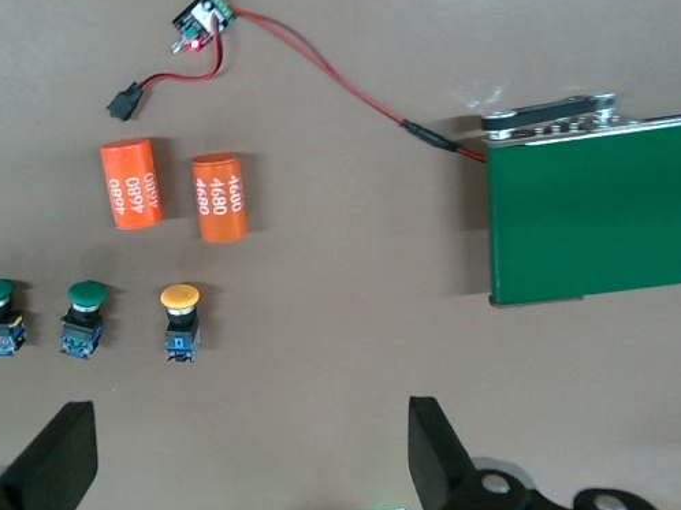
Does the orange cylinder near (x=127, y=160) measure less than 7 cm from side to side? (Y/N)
Y

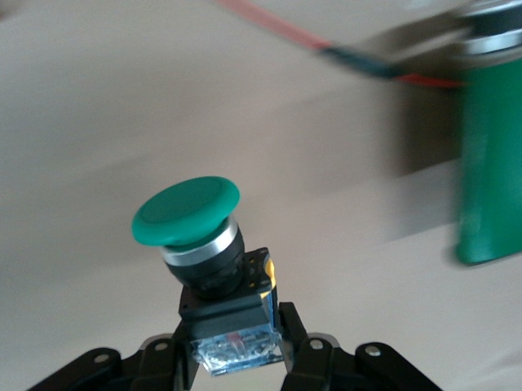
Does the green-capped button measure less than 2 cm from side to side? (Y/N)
N

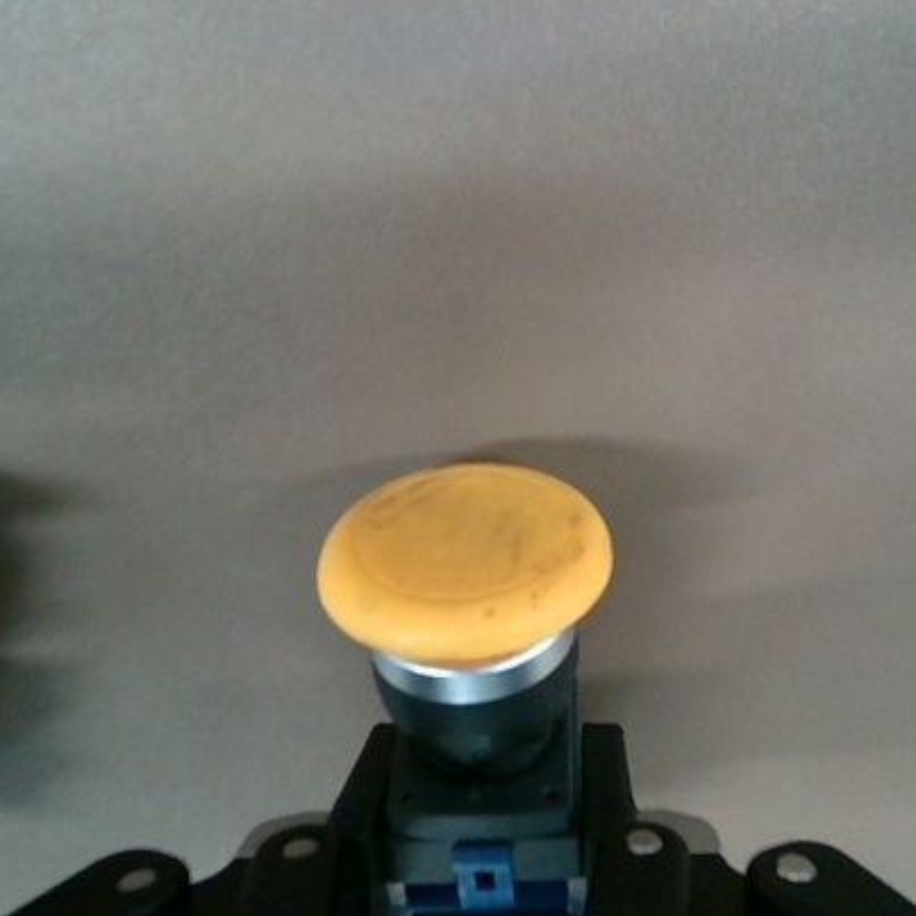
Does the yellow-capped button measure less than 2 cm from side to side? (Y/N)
N

